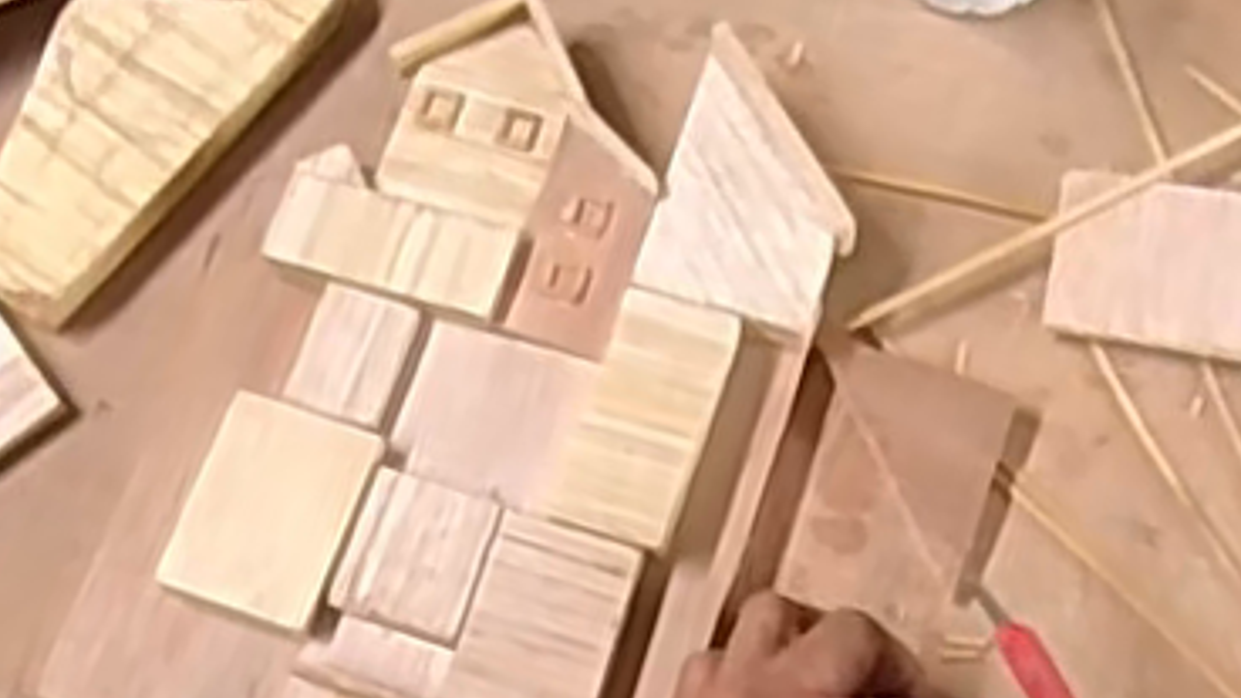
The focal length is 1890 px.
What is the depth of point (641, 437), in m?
0.59
